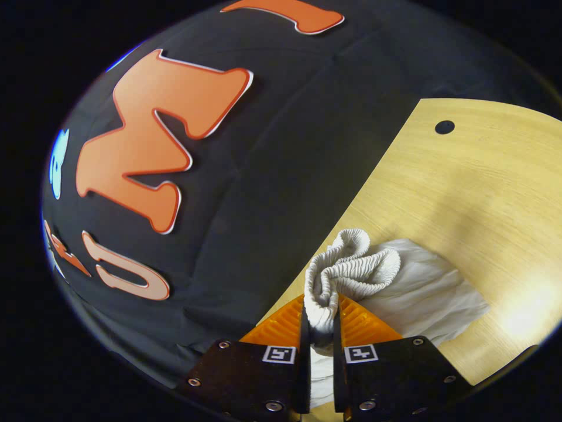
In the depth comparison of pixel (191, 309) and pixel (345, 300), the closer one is pixel (345, 300).
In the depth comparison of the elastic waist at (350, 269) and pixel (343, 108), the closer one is the elastic waist at (350, 269).
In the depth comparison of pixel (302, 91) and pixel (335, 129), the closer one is pixel (302, 91).
